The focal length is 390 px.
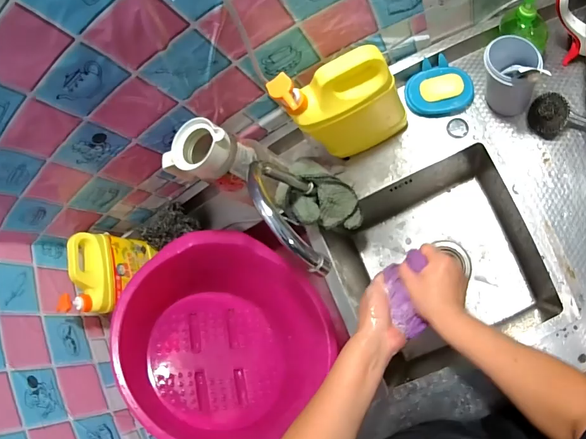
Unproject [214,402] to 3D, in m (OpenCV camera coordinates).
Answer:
(-0.172, 0.368, 0.721)

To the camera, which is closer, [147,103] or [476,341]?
[476,341]

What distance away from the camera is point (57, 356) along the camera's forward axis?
578mm

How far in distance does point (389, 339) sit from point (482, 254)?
375 mm

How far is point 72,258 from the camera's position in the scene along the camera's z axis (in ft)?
2.021

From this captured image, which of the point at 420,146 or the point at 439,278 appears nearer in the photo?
the point at 439,278

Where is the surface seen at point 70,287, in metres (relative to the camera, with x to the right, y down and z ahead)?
(-0.477, 0.133, 0.714)

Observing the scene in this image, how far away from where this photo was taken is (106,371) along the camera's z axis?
662 millimetres

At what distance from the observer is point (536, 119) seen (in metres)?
0.529

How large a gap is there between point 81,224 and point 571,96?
936 millimetres

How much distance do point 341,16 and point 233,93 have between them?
0.193m

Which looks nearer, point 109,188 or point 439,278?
point 439,278

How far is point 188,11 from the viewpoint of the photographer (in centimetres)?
38.8

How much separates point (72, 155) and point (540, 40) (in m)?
0.777

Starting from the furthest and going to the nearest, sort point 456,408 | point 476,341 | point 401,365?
point 401,365 → point 456,408 → point 476,341

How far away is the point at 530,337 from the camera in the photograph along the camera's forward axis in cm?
50.4

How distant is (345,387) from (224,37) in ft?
1.463

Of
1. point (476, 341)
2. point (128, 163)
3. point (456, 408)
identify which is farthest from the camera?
point (128, 163)

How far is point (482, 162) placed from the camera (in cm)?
63.0

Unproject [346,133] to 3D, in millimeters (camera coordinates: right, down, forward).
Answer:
(82, -139, 607)

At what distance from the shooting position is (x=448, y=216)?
756 mm

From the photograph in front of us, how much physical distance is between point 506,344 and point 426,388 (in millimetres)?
225

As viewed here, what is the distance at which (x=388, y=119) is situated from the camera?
60.7 centimetres
